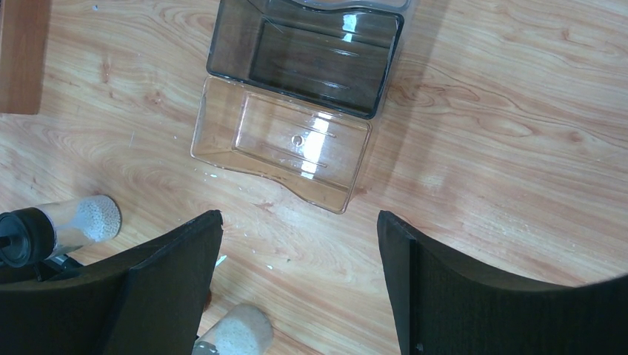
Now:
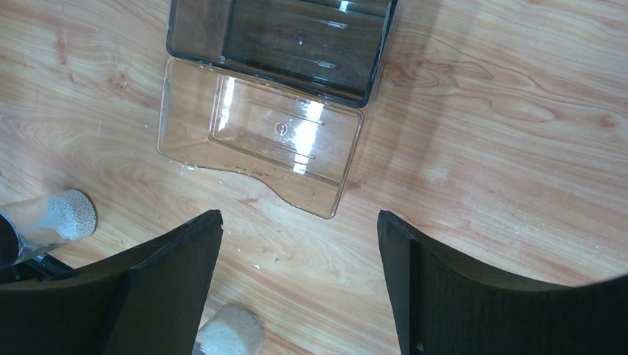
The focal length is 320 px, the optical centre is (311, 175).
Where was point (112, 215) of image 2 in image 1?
[135, 219]
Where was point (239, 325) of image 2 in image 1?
[251, 321]
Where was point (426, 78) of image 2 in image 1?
[424, 99]
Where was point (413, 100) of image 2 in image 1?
[413, 117]
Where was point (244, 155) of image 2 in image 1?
[263, 164]
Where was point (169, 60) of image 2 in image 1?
[208, 78]
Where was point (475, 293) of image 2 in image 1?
on the gripper
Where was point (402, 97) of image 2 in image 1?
[403, 114]
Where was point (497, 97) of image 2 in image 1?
[483, 116]
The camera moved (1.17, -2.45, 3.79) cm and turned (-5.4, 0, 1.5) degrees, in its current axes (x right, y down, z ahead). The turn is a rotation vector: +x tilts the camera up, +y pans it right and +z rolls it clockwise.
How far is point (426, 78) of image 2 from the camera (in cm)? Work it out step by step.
In image 1: (424, 99)
Lens distortion: small
Without the rotation = (424, 99) rotated by (5.4, 0, -1.5) degrees = (425, 63)
Disparity in y = 63 - 78 = -15 px
Pixels from centre = 63 - 175 = -112 px
Depth = (focal length * move down - pixels from centre * move ahead) / disparity = (320 * (-2.45) - (-112) * 3.79) / (-15) = (-784 - (-424.48)) / (-15) = -359.52 / (-15) = 24.0 cm
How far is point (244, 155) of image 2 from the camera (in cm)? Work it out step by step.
In image 1: (263, 164)
Lens distortion: small
Without the rotation = (263, 164) rotated by (5.4, 0, -1.5) degrees = (262, 135)
Disparity in y = 135 - 155 = -20 px
Pixels from centre = 135 - 175 = -40 px
Depth = (focal length * move down - pixels from centre * move ahead) / disparity = (320 * (-2.45) - (-40) * 3.79) / (-20) = (-784 - (-151.6)) / (-20) = -632.4 / (-20) = 31.6 cm
